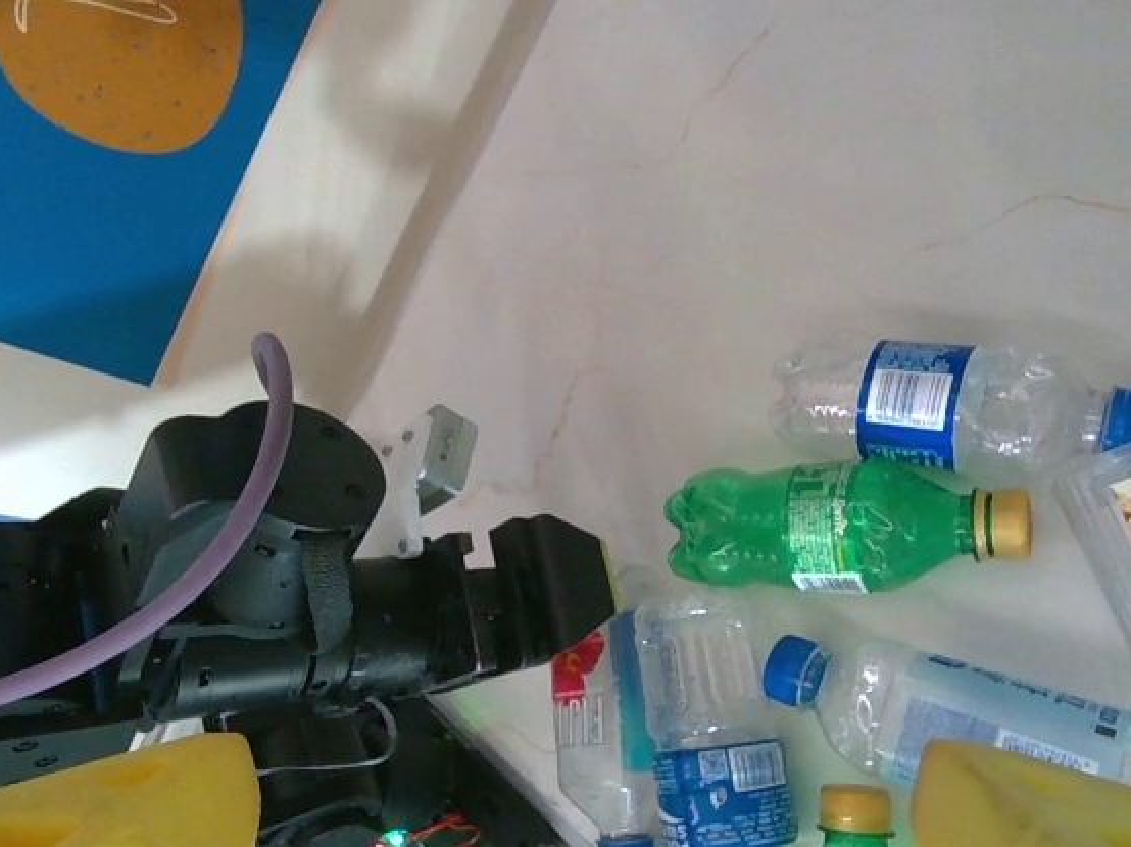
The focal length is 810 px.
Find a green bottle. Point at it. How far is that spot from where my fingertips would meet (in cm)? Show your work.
Where the fingertips would meet: pixel (585, 776), depth ≈ 9.4 cm
Green bottle: pixel (866, 525), depth ≈ 34.4 cm
Ahead = object depth - fingertip depth = 34.4 - 9.4 = 25.0 cm
Right of the fingertips ≈ 12.4 cm
Down from the fingertips ≈ -1.8 cm
Straight-line distance = sqrt(ahead^2 + right^2 + down^2) = sqrt(25.0^2 + 12.4^2 + (-1.8)^2) = 28.0 cm
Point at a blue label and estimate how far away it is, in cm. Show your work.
Location: (725, 796)
Edge pixels: (661, 808), (788, 791)
Size in the image = sqrt((788 - 661)^2 + (808 - 791)^2) = 128 px
Real size ≈ 5.8 cm
Depth = focal length * real size / size in the image = 810 * 5.8 / 128 = 36.7 cm
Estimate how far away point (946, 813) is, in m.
0.087
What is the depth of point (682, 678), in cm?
38.8
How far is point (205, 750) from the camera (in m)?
0.085
